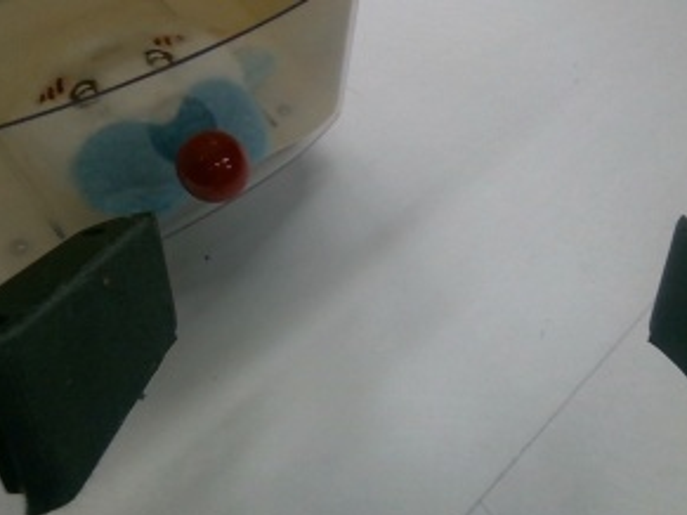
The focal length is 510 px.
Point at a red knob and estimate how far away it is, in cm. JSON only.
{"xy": [211, 166], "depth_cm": 12.1}
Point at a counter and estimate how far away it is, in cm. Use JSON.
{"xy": [468, 237], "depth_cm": 19.5}
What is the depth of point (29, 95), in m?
0.17
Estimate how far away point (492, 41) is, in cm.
24.4
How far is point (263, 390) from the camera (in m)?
0.16
